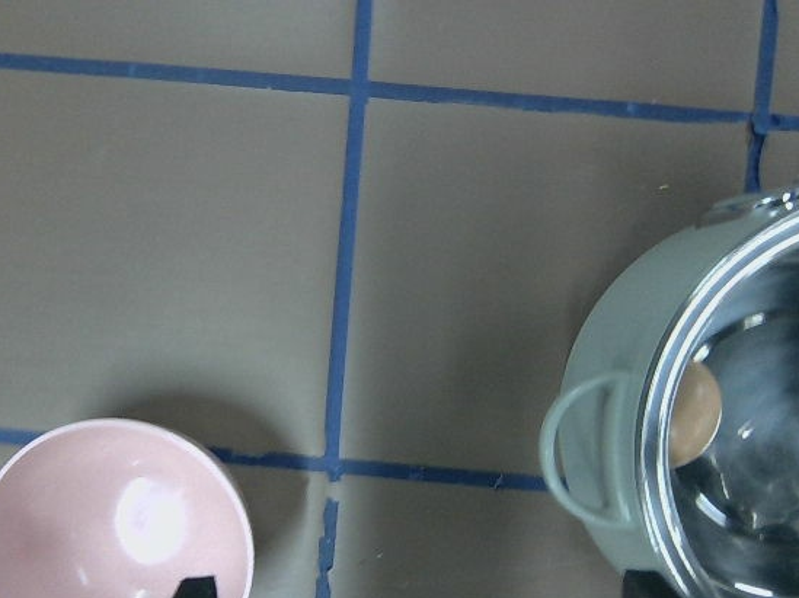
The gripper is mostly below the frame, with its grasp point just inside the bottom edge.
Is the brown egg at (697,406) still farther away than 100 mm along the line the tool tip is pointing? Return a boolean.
true
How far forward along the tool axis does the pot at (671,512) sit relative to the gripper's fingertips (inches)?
The pot at (671,512): 5.1 in.
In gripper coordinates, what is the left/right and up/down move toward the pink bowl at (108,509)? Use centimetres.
It's 17.4 cm left and 7.1 cm down in the gripper's frame.
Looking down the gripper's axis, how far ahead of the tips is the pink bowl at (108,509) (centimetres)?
The pink bowl at (108,509): 26.0 cm.
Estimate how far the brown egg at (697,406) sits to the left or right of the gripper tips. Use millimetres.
Just about 165 mm right.
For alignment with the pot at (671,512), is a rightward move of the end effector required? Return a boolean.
true
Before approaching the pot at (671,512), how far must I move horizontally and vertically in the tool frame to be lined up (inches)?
To line the gripper up with the pot at (671,512) in its own frame, it should move 4.8 in right and 1.0 in down.
